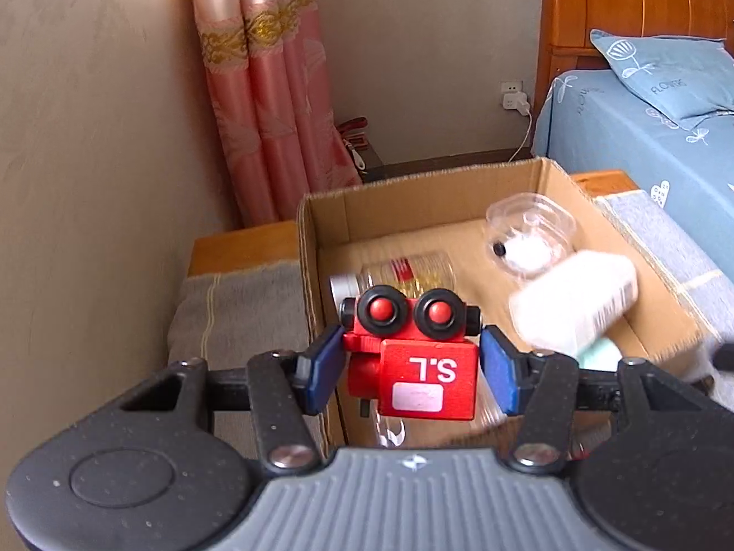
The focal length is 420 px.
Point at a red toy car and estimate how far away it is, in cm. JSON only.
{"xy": [413, 360], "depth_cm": 13.3}
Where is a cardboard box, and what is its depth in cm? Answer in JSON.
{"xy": [349, 229], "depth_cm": 38.9}
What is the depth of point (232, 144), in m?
0.586
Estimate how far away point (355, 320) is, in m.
0.142
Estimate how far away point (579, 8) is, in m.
1.056
